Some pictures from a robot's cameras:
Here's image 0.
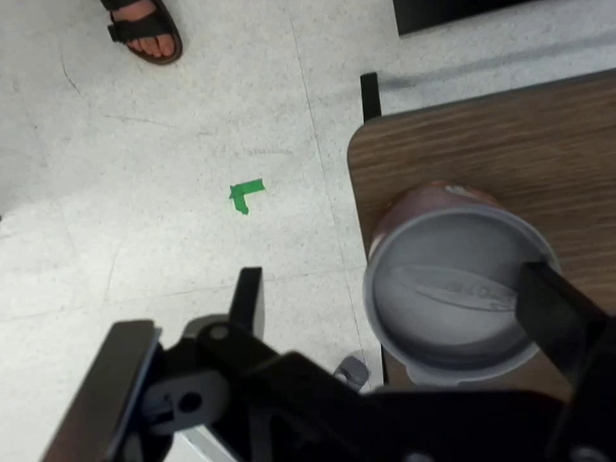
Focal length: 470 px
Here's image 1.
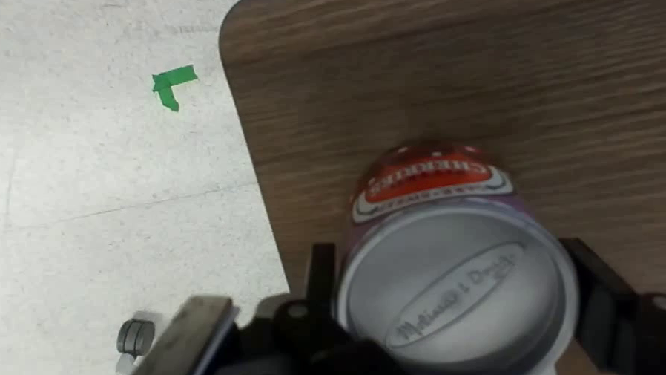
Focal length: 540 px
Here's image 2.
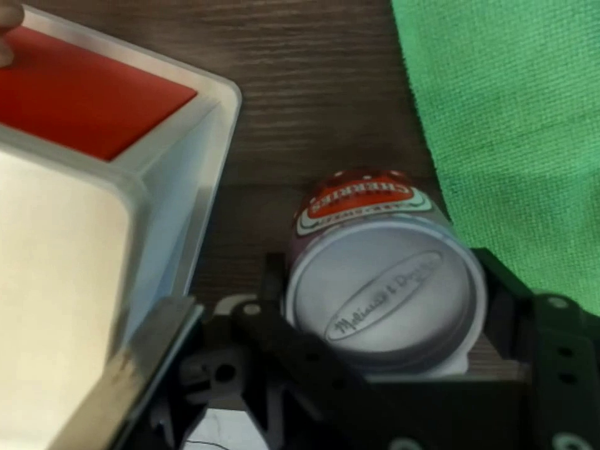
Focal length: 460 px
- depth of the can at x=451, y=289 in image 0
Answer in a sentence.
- The can at x=451, y=289 in image 0 sits 150mm from the camera.
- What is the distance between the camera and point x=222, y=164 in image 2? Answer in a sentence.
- Point x=222, y=164 in image 2 is at a depth of 201mm.
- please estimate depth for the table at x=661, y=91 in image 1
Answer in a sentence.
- The camera is separated from the table at x=661, y=91 in image 1 by 161mm.
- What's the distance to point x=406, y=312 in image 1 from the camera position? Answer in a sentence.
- From where the picture was taken, point x=406, y=312 in image 1 is about 143mm away.
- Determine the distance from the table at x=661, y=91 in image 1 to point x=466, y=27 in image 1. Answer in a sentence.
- A string stretched from the table at x=661, y=91 in image 1 to point x=466, y=27 in image 1 would measure 63mm.
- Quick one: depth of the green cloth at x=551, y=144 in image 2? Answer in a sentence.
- The range from the camera to the green cloth at x=551, y=144 in image 2 is 177mm.
